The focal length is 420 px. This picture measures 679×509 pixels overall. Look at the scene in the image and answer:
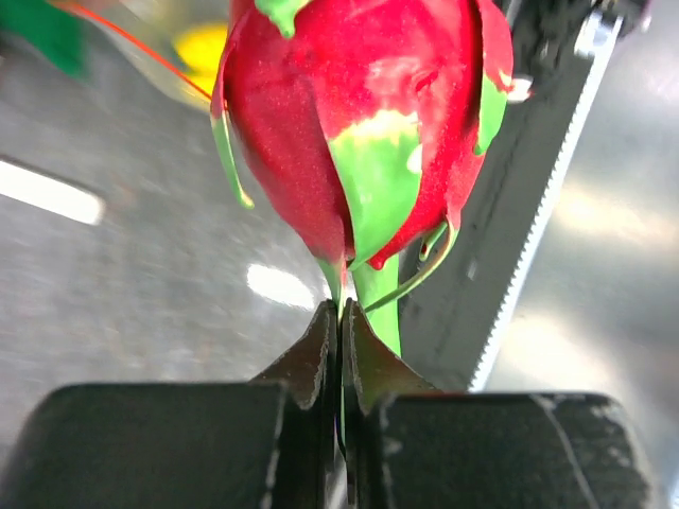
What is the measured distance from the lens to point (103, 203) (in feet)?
1.365

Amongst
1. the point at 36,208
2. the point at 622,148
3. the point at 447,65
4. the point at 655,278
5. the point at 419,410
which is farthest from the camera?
the point at 655,278

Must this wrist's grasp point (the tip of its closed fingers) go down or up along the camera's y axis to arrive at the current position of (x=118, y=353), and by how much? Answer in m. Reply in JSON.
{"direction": "down", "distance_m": 0.086}

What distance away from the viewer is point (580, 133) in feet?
1.536

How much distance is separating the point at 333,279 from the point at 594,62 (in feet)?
1.593

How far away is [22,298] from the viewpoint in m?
0.422

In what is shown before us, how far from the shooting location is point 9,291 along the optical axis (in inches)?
16.50

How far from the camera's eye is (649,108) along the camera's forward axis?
47.4 centimetres

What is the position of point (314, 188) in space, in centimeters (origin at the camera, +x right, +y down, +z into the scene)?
(-0.8, -1.8, 11.2)

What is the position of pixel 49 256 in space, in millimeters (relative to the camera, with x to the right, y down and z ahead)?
(-301, 0, 418)

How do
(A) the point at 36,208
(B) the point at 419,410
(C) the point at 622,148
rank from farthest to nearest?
1. (C) the point at 622,148
2. (A) the point at 36,208
3. (B) the point at 419,410

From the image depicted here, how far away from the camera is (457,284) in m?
0.480

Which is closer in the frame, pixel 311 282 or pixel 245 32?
pixel 245 32

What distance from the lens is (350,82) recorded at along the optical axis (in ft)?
0.323

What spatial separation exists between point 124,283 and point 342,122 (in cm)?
41.0

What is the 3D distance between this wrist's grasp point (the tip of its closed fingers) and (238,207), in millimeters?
314

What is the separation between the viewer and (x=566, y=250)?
19.33 inches

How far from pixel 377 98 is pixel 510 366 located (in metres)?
0.486

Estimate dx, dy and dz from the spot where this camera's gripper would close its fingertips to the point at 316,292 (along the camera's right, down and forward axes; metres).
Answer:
(-0.030, 0.021, 0.312)

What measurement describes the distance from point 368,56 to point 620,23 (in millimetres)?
506

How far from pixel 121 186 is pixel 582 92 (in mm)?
505

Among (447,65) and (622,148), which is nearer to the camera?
(447,65)

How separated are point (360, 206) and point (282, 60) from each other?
4.0 centimetres

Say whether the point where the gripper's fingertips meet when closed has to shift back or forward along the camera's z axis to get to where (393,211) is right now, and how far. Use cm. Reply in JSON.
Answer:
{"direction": "back", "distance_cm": 3.7}

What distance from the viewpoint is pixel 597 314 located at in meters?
0.512

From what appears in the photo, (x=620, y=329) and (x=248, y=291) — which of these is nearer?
(x=248, y=291)

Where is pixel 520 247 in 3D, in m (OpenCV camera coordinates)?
(0.203, -0.010, 0.482)
